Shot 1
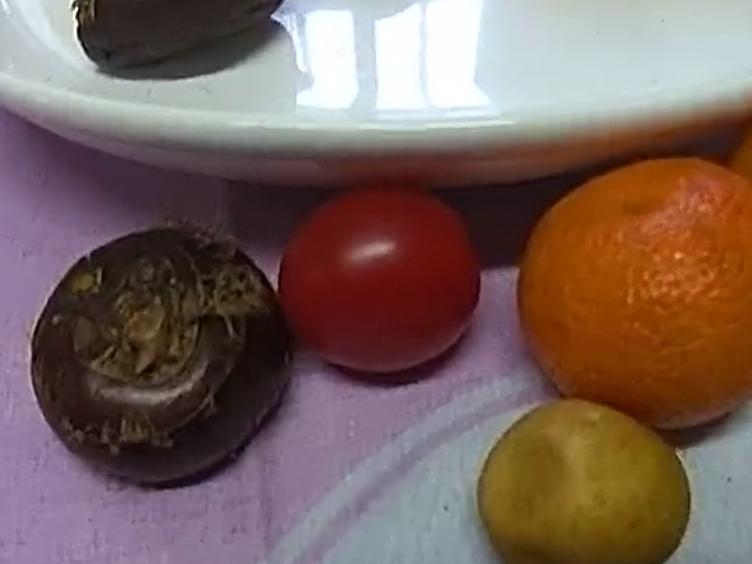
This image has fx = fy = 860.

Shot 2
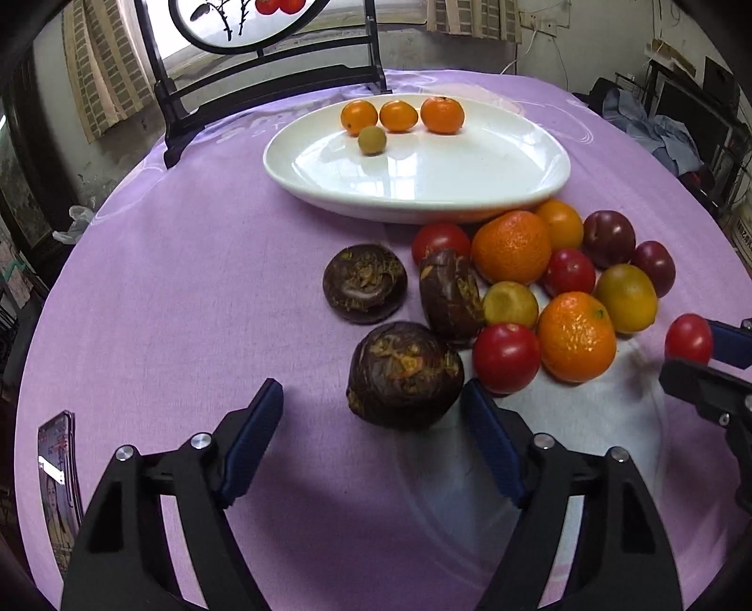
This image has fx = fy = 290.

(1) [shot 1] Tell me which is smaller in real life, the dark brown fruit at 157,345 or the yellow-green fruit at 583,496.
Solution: yellow-green fruit
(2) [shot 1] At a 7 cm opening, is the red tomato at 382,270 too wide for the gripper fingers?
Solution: no
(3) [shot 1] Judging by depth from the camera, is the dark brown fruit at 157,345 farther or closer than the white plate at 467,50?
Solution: closer
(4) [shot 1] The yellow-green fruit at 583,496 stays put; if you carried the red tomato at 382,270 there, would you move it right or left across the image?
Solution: right
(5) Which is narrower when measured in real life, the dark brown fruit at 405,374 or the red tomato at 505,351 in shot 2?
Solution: red tomato
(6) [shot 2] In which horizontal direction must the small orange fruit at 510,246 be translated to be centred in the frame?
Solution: left
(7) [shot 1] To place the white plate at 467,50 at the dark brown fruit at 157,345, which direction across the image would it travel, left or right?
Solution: left
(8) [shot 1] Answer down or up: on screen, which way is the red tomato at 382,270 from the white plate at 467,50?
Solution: down
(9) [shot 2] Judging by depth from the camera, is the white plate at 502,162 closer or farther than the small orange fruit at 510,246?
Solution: farther
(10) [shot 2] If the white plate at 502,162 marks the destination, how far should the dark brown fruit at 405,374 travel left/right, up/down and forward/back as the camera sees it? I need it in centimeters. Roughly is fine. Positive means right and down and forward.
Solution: 10, -15, 11
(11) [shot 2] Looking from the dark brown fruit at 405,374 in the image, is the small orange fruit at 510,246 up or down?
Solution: up
